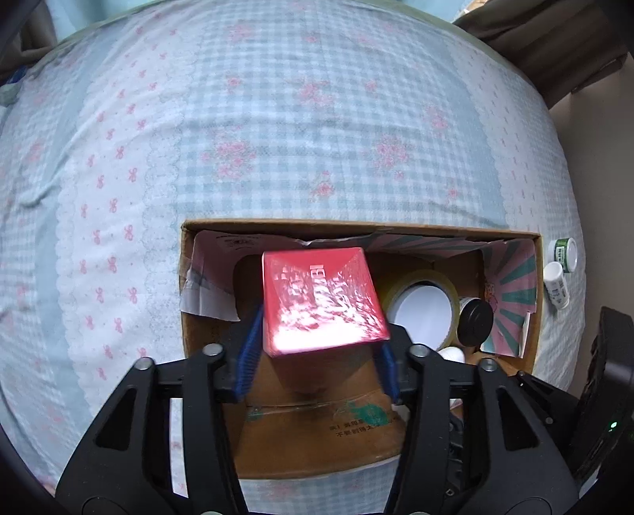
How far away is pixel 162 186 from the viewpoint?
0.647 feet

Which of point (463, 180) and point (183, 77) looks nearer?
point (183, 77)

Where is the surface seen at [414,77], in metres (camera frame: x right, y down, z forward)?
(0.139, -0.238, 0.274)

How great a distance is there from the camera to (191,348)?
0.353 ft

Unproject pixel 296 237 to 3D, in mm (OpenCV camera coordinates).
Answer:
(-12, -3, 133)

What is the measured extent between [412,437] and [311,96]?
28.8 cm

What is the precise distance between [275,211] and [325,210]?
0.046m

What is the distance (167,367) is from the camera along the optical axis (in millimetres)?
67

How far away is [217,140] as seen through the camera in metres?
0.212

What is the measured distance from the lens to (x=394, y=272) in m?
0.229

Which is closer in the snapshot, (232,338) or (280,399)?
(232,338)

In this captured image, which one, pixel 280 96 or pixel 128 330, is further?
pixel 280 96

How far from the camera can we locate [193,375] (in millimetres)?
60

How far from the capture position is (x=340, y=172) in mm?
235

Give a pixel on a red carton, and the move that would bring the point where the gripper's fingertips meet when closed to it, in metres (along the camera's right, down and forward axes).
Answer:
(321, 301), offset (0.002, -0.014, -0.044)

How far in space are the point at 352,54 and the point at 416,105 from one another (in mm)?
111

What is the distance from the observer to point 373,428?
0.503 feet

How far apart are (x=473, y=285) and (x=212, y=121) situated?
35.0 centimetres
